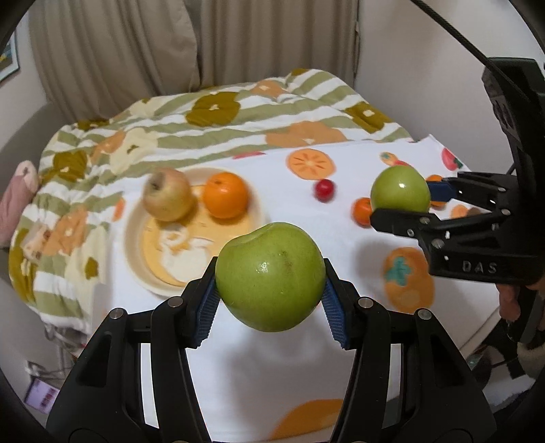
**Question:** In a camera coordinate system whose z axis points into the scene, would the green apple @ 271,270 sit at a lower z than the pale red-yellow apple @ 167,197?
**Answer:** Yes.

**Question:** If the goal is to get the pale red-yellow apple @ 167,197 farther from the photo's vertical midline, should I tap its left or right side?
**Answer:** Right.

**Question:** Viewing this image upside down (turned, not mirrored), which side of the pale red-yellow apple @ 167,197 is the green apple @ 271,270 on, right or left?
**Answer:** Left.

